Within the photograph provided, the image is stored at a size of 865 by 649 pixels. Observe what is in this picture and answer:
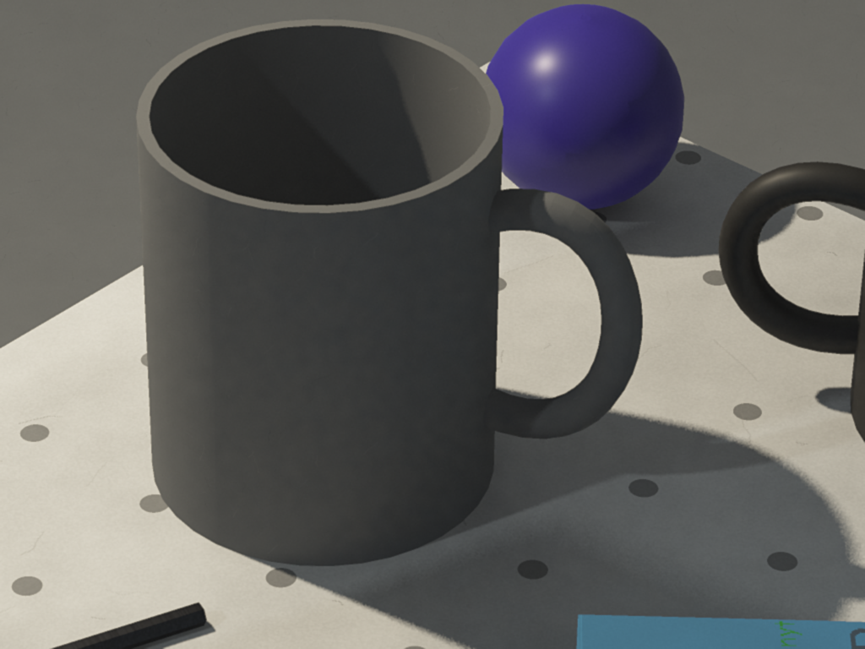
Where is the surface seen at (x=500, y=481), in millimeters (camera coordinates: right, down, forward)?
(17, 39, 858)

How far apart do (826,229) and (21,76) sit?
1.902m

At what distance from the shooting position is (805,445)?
34.32 inches

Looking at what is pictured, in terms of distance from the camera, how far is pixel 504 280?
3.054ft

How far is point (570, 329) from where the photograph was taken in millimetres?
912

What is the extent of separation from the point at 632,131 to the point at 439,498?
5.61 inches

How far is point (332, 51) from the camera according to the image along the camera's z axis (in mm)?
843

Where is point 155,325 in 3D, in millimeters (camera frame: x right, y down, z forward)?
(-66, 0, 820)

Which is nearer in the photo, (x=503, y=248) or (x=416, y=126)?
(x=416, y=126)

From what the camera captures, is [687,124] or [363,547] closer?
[363,547]

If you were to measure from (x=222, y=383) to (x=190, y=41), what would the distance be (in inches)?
80.97

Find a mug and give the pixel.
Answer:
[341, 309]

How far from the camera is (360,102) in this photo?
85.0cm

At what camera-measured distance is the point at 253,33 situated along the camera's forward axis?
83.6 cm

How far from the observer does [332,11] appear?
2.886 metres

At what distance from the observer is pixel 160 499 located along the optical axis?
851 millimetres

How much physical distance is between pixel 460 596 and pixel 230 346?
3.30 inches

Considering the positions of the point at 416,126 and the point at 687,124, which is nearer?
the point at 416,126
